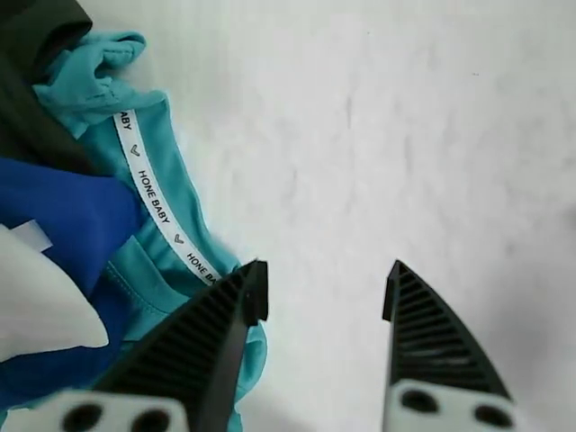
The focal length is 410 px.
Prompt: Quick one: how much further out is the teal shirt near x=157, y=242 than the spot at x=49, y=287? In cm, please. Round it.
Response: 5

